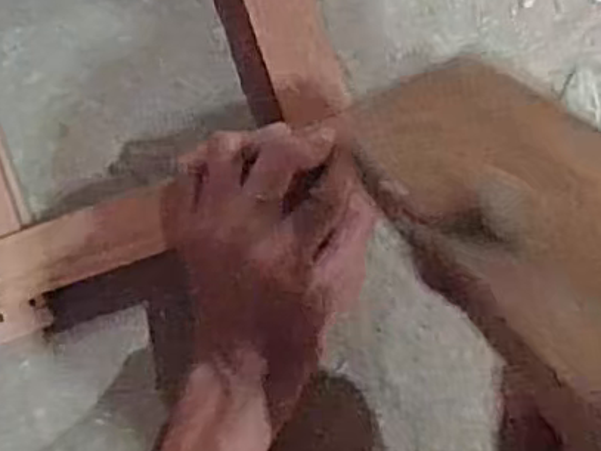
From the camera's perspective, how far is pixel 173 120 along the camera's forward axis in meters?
0.455

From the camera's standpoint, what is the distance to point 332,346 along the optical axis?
47.6cm

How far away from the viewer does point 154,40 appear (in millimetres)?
452

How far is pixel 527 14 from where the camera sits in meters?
0.479

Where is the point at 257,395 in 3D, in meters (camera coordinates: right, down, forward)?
(-0.022, 0.078, 0.410)

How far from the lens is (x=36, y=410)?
1.531ft

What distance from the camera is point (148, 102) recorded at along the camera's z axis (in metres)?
0.455

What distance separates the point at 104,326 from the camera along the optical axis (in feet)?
1.506

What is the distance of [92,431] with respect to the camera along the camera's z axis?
47.2cm

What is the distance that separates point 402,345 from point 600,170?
0.217 meters

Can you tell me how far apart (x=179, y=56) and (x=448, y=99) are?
0.176 metres

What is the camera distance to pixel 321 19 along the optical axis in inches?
17.51

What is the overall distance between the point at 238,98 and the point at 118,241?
102 mm

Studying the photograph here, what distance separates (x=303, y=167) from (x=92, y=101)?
0.136 m

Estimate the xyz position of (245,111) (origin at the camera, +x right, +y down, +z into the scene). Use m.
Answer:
(-0.030, -0.062, 0.457)

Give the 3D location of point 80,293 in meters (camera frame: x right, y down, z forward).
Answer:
(-0.118, 0.037, 0.444)
